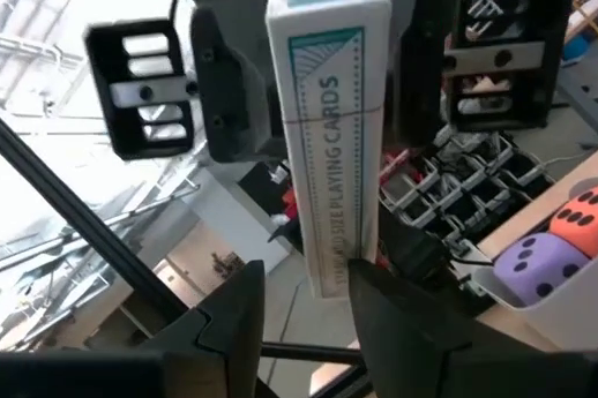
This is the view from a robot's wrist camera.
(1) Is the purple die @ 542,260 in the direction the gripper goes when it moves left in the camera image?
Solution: no
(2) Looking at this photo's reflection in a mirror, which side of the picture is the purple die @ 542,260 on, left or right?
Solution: left
